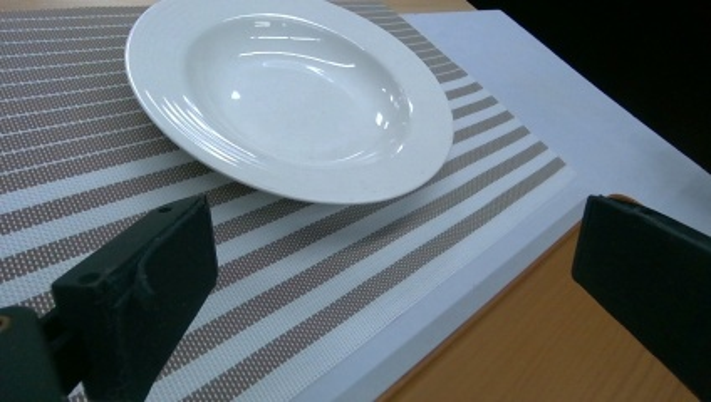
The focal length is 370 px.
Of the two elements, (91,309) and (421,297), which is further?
(421,297)

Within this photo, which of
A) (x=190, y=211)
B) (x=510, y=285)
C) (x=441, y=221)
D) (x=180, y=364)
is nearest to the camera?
(x=190, y=211)

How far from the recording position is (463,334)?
199 millimetres

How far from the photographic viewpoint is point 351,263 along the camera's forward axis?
208mm

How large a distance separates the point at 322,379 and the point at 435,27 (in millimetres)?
419

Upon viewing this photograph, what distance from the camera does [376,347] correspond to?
184 mm

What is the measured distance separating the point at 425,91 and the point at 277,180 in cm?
15.4

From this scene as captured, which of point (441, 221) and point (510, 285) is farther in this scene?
point (441, 221)

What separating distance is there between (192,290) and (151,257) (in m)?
0.016

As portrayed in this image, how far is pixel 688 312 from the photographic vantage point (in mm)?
67

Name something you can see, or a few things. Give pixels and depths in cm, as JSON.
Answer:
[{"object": "striped placemat", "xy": [83, 126], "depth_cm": 20.4}, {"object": "white deep plate", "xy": [285, 92], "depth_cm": 26.8}, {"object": "wooden tray", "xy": [544, 352], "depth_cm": 21.1}]

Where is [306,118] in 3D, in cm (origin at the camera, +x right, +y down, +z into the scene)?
(-3.5, -5.9, 26.0)

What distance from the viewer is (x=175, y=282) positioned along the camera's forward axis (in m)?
0.071

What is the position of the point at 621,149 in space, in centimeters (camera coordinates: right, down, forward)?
(30.2, -5.8, 41.1)

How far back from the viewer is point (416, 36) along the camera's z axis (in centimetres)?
41.4

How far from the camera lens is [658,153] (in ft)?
1.425

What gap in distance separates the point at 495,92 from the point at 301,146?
255mm

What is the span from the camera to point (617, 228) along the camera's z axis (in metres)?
0.079
